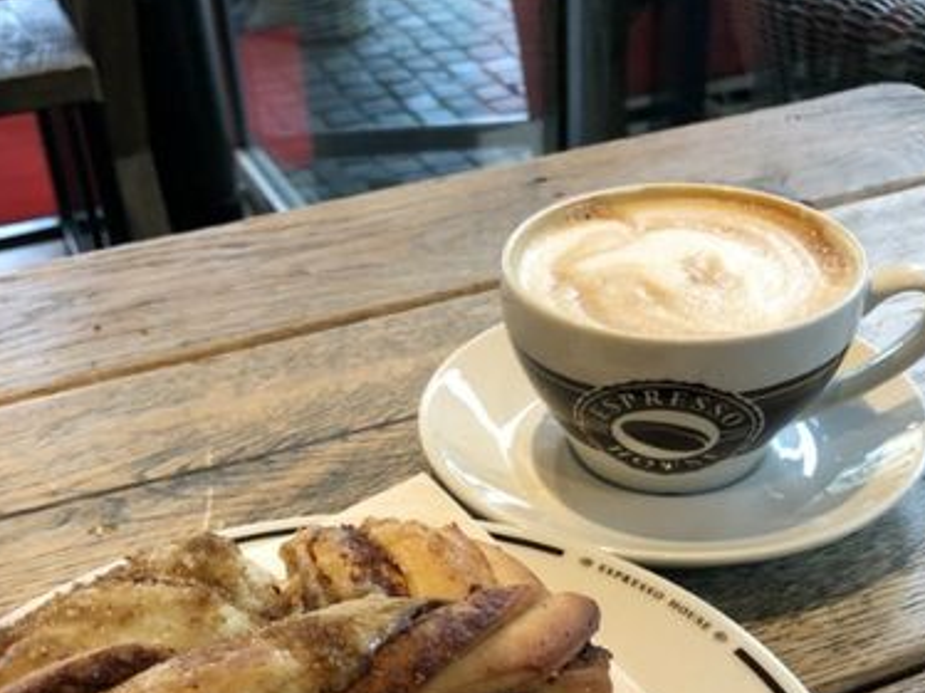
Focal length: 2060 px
How far is the saucer at 666,528 from me, looking through this camera?
Options: 581 mm | 1101 mm | 306 mm
Answer: 581 mm
Tell me how far it is between the saucer at 666,528 and the white cup at 711,362.
Options: 112 mm | 53 mm | 237 mm
Answer: 53 mm
real length of the saucer at 666,528?
Options: 72 mm | 141 mm
Answer: 141 mm
